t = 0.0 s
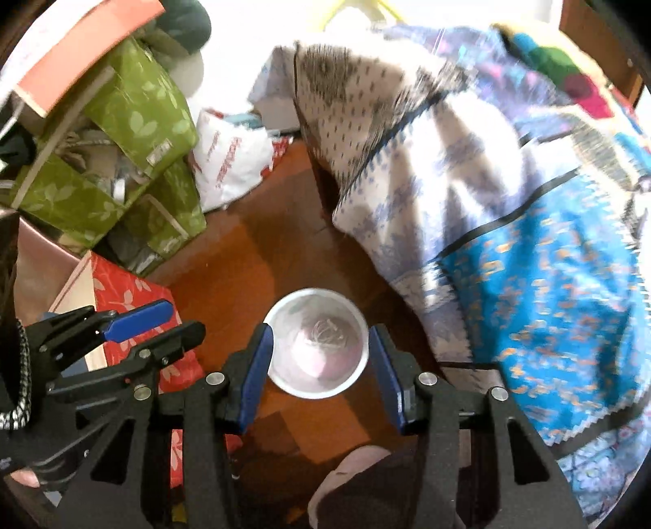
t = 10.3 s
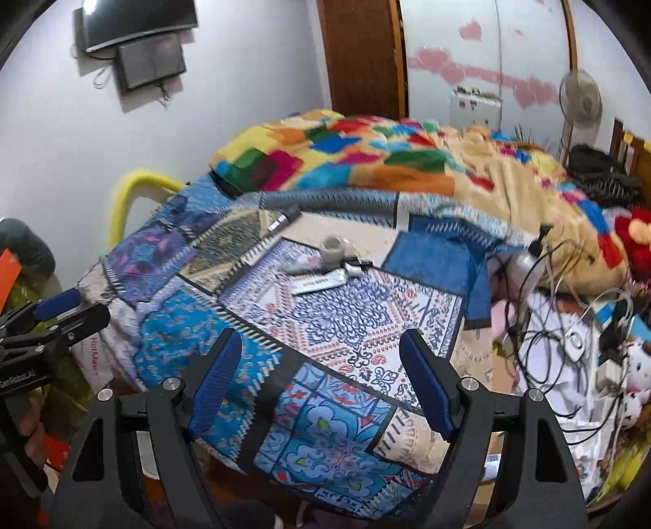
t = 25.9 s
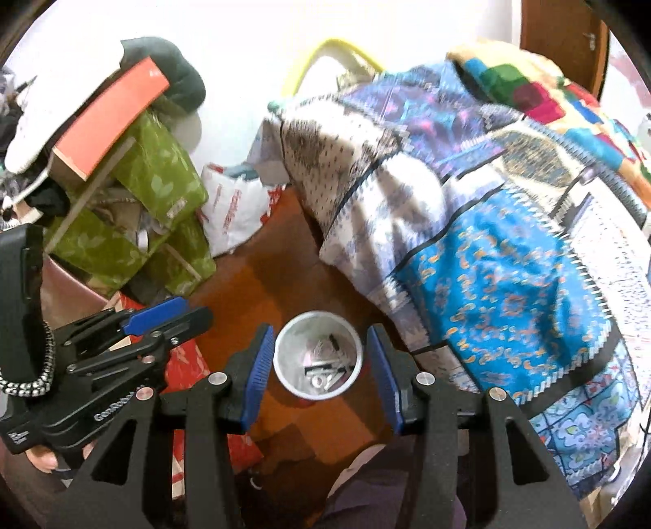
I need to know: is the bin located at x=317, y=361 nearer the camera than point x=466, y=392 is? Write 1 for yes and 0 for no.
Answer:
0
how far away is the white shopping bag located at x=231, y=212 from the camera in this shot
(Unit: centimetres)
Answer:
79.8 cm
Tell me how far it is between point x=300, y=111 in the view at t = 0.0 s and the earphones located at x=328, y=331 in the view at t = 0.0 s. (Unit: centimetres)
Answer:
43.7 cm
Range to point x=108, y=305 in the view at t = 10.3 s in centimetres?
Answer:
35.3 cm
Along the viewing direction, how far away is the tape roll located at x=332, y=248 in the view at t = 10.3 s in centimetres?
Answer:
37.3 cm
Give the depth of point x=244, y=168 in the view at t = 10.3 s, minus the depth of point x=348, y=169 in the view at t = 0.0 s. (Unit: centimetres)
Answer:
46.1 cm
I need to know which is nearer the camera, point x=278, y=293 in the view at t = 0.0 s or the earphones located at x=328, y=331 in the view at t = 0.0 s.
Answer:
the earphones located at x=328, y=331 in the view at t = 0.0 s
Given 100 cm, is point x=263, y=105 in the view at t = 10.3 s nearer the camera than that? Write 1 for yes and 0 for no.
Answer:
0
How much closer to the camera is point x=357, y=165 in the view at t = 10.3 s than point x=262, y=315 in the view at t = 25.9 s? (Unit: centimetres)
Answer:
22.7 cm
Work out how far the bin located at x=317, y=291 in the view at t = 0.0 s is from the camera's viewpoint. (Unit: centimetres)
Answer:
41.7 cm
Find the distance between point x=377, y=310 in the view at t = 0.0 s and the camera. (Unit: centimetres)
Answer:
57.9 cm
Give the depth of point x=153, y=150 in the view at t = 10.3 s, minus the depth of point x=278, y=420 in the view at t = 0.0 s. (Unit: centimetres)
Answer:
49.3 cm
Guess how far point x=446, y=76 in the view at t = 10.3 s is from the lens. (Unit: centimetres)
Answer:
128.1 cm
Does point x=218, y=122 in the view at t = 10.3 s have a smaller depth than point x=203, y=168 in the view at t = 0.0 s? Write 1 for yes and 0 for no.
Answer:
0
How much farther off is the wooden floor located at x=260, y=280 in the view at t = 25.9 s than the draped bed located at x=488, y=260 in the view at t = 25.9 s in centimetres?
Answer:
58.0 cm
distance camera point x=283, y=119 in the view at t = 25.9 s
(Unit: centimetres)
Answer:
37.8 cm
